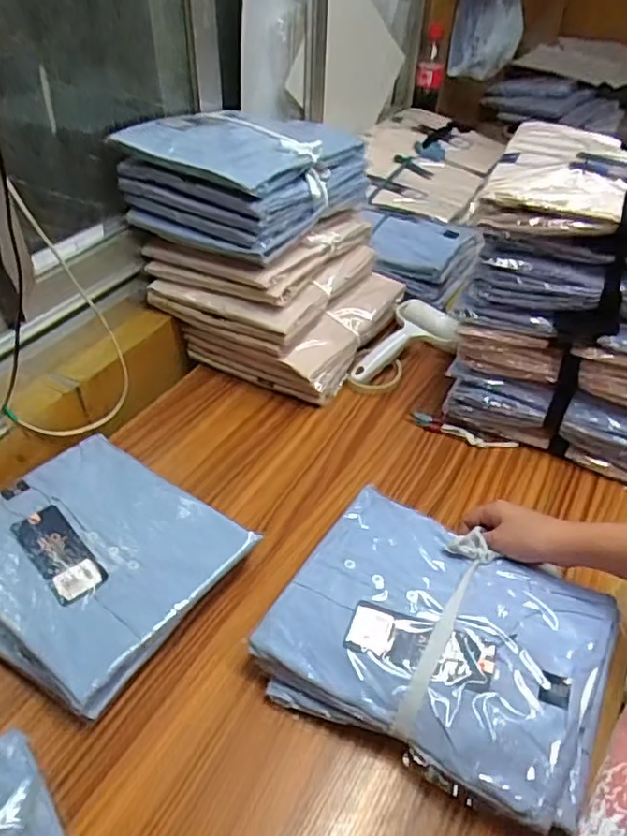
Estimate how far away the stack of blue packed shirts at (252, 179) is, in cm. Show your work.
Edge pixels: (106, 141), (366, 179)
Physical size ≈ 33.2 cm
Size in the image = √((366 − 106)² + (179 − 141)²) = 263 px
Focal length ≈ 610 px
Distance = focal length × physical size / size in the image = 610 × 33.2 / 263 = 77.0 cm
